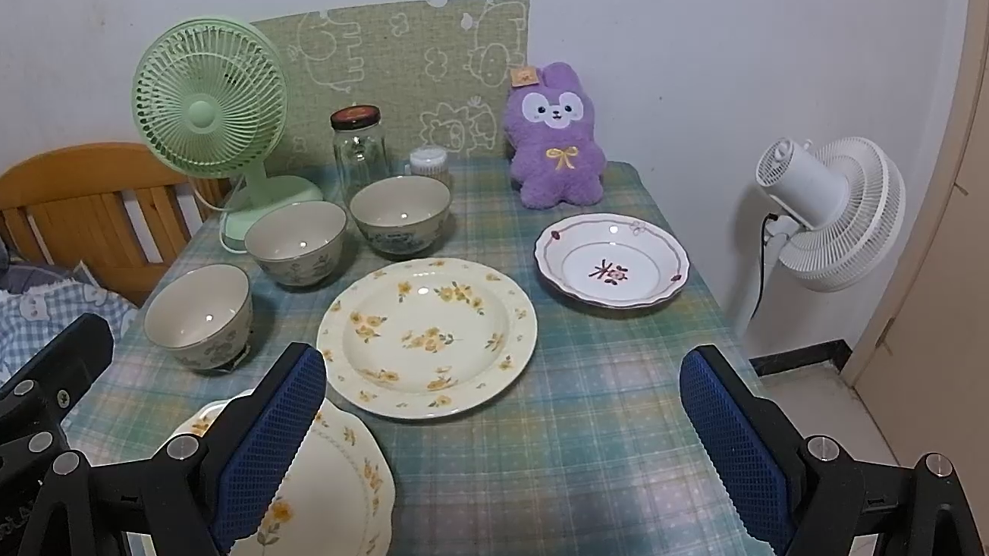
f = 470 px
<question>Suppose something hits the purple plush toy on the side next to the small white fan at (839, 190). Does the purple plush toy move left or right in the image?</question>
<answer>Left.</answer>
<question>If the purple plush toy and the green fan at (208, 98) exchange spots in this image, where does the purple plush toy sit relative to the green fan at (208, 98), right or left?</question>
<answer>Left.</answer>
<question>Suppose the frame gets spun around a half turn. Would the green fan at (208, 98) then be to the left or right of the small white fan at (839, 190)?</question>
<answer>Right.</answer>
